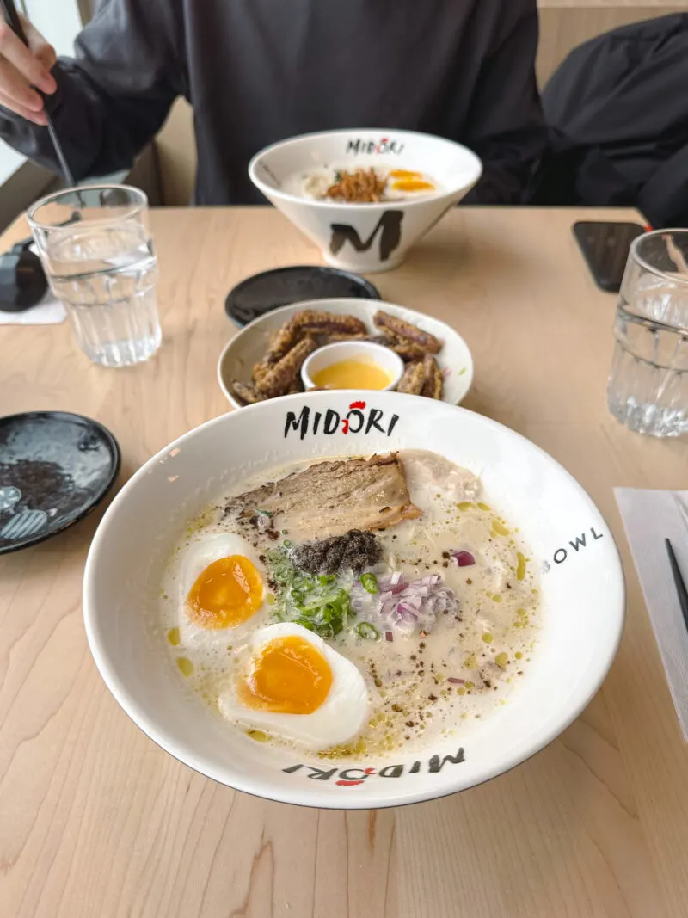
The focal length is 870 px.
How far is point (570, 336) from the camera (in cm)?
61.7
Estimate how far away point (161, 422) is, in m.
0.541
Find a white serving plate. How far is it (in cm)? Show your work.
Location: (362, 311)
Edges: (229, 342), (467, 344)
Apparent size = sqrt((467 - 229)^2 + (344 - 342)^2) = 238 px
True size: about 15.4 cm
Distance = focal length * true size / apparent size = 870 * 15.4 / 238 = 56.3 cm
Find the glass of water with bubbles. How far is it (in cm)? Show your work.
Location: (101, 269)
Edges: (76, 188), (132, 362)
Apparent size = sqrt((132 - 76)^2 + (362 - 188)^2) = 183 px
True size: about 12.3 cm
Distance = focal length * true size / apparent size = 870 * 12.3 / 183 = 58.5 cm
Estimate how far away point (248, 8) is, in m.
0.793
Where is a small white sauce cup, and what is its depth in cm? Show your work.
Location: (353, 354)
Edges: (304, 360), (402, 360)
Apparent size = 402 - 304 = 98 px
True size: about 6.3 cm
Distance = focal length * true size / apparent size = 870 * 6.3 / 98 = 55.9 cm
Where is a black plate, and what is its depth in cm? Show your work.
Location: (292, 289)
Edges: (224, 300), (371, 284)
Apparent size = sqrt((371 - 224)^2 + (300 - 284)^2) = 148 px
True size: about 10.8 cm
Distance = focal length * true size / apparent size = 870 * 10.8 / 148 = 63.5 cm
